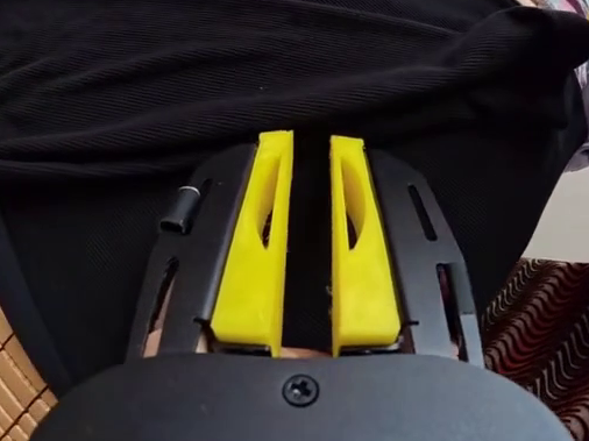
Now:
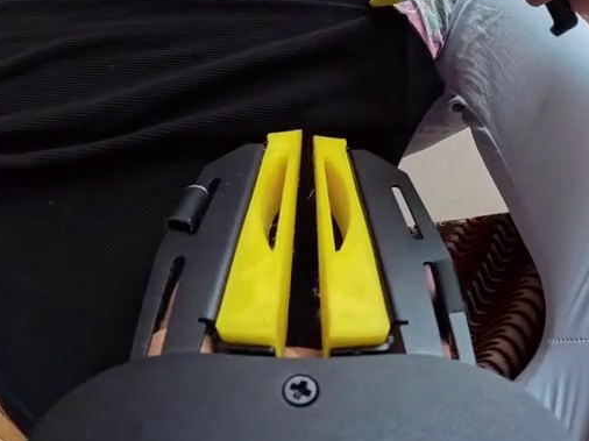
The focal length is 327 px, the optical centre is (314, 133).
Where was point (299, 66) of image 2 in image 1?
[477, 109]
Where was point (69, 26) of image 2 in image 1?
[205, 26]
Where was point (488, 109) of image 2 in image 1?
out of view
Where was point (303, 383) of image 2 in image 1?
on the gripper
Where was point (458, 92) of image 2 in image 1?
out of view
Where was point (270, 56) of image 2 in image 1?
[450, 94]
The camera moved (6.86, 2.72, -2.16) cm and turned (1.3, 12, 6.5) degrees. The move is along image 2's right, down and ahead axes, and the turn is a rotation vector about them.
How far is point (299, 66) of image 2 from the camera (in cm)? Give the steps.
Same point in image 1: (477, 109)
Lens distortion: too large to triangulate
Depth by eye ~ 23.0 cm
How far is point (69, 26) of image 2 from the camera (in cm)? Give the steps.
Same point in image 1: (205, 26)
Lens distortion: too large to triangulate
Depth by eye ~ 19.3 cm
